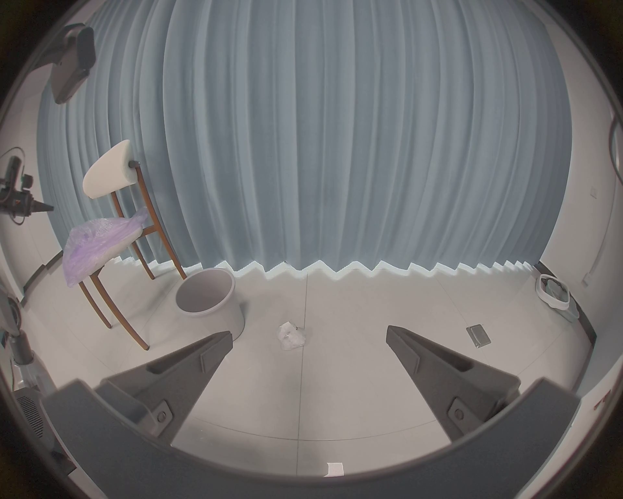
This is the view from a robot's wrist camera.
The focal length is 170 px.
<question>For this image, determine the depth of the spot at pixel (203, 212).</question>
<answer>0.782 m</answer>
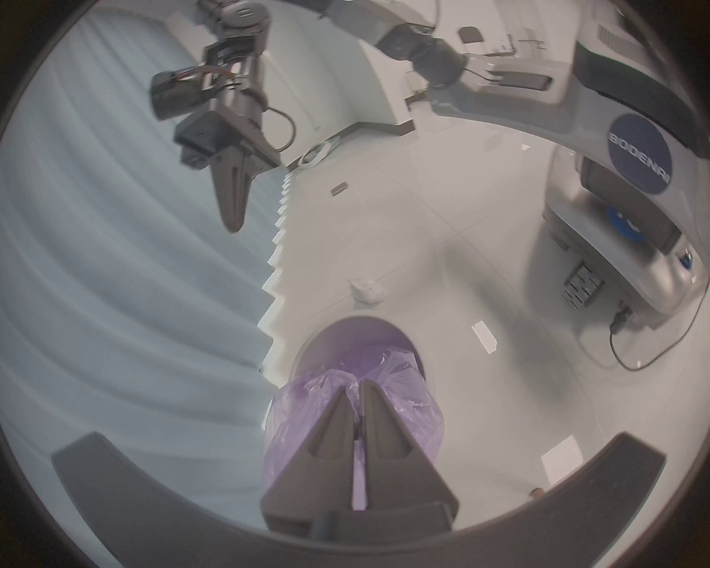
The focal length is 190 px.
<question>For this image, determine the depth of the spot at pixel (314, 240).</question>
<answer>0.932 m</answer>
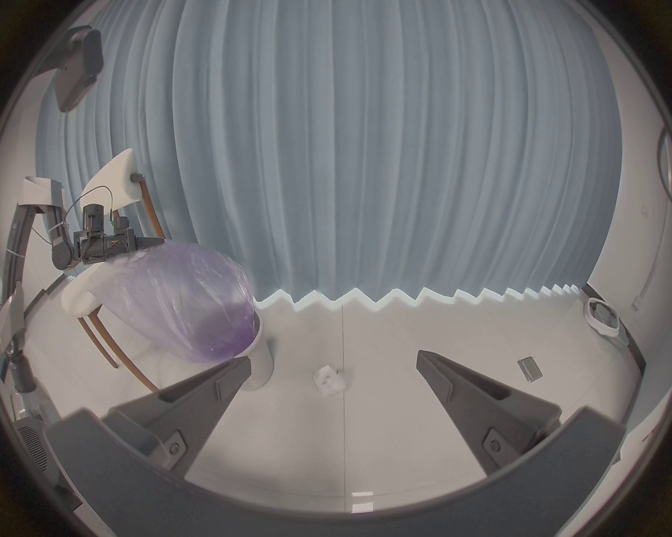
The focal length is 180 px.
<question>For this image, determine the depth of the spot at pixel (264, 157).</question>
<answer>0.575 m</answer>
